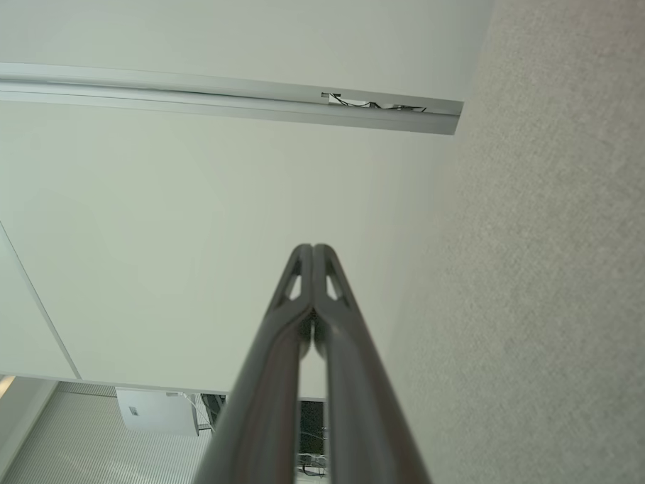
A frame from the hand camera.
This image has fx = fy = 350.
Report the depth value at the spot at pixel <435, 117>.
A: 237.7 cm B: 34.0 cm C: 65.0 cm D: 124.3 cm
C

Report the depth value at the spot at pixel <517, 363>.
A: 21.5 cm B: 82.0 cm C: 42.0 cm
A

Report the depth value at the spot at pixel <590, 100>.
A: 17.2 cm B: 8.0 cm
A

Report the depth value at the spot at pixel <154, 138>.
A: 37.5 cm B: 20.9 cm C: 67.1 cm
C

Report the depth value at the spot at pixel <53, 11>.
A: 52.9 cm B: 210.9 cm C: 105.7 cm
A

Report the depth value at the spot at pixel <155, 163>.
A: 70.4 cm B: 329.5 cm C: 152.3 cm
A

